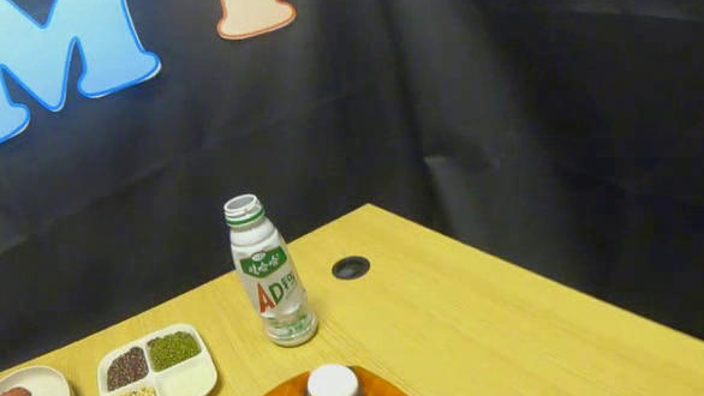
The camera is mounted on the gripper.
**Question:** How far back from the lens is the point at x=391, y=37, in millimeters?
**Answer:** 848 millimeters

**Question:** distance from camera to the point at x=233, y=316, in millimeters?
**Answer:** 506 millimeters

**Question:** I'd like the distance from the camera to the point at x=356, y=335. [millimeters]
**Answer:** 435 millimeters

